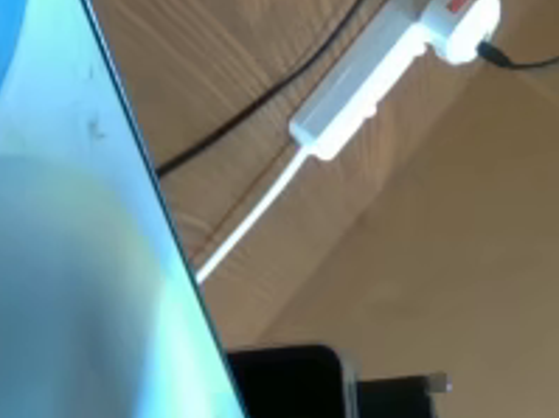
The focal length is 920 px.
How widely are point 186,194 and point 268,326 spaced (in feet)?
1.533

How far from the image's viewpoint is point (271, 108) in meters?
0.540

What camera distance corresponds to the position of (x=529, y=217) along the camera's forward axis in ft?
3.102

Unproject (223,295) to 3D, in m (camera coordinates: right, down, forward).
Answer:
(-0.042, 0.069, 0.731)

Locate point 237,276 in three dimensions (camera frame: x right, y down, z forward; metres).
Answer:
(-0.031, 0.053, 0.725)

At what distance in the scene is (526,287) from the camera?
0.936m

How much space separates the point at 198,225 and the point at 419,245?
0.440 m

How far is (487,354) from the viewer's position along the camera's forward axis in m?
0.934

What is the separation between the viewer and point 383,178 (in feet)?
3.065

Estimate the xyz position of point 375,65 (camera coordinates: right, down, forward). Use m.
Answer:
(0.061, -0.089, 0.570)

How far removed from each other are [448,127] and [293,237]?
269 millimetres

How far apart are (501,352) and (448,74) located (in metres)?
0.294

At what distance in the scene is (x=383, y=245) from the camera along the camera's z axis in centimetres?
96.9

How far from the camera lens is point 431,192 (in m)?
0.968

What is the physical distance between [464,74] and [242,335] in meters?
0.347

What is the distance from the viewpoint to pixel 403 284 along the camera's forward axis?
3.149 feet

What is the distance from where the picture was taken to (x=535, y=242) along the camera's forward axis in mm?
941
